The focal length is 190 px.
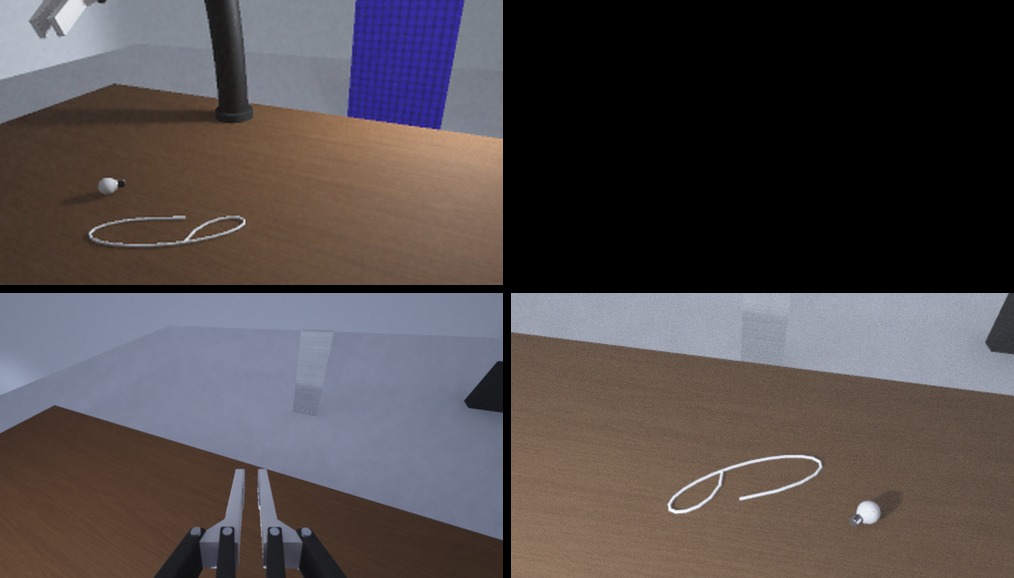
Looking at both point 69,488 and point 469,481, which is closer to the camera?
point 69,488

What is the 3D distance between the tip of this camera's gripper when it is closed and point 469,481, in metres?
1.903

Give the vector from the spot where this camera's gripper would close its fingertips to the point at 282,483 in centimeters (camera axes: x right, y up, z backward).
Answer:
(7.8, -8.4, -31.1)

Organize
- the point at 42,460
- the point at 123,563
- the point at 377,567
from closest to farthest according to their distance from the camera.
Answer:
the point at 377,567 → the point at 123,563 → the point at 42,460

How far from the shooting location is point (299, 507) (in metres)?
0.414

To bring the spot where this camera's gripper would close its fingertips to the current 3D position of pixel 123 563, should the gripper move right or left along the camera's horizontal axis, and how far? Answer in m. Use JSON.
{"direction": "left", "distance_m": 0.248}

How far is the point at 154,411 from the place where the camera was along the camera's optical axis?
2.177 metres

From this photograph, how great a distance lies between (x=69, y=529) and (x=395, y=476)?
1725mm

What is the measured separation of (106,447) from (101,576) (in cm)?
38.7

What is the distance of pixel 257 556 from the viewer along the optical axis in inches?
13.84

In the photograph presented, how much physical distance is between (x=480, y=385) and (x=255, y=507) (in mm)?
2585

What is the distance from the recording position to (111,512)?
43.8 cm

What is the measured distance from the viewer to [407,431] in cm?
165.5

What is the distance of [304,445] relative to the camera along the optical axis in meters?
1.625

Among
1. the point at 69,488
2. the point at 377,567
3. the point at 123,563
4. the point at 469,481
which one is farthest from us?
the point at 469,481

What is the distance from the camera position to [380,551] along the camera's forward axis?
0.343m

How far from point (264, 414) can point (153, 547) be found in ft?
5.587

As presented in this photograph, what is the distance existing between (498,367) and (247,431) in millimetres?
2235

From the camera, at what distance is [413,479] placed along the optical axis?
1.319 metres

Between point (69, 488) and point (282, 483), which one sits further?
point (69, 488)

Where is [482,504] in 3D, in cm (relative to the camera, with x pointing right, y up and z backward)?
(145.2, -43.0, -116.3)

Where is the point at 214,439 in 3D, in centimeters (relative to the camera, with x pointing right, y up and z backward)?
(-35.3, -3.7, -176.3)

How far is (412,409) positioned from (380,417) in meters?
0.380

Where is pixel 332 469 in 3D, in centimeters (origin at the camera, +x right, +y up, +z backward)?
(62.3, -26.3, -142.5)

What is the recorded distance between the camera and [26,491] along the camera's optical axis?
1.638ft
